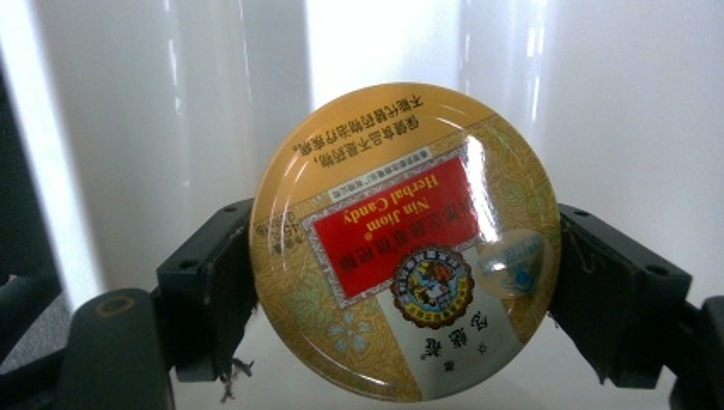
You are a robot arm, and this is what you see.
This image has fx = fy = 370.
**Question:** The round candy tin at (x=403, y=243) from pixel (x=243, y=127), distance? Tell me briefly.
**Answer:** 5.5 inches

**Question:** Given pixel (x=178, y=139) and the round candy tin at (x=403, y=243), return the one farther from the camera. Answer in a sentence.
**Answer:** I'd go with pixel (x=178, y=139).

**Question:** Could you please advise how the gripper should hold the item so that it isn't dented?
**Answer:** Gently, by its opposite sides.

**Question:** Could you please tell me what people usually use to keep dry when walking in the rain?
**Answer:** An umbrella or a raincoat.

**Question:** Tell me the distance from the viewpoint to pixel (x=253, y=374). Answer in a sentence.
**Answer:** It's about 9.1 inches away.

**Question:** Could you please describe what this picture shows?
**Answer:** A gold Nin Jiom Herbal Candy tin, appearing upside down, is held between two black gripper fingers in front of a shiny white surface.

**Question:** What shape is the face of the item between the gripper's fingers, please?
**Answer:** Its face is round.

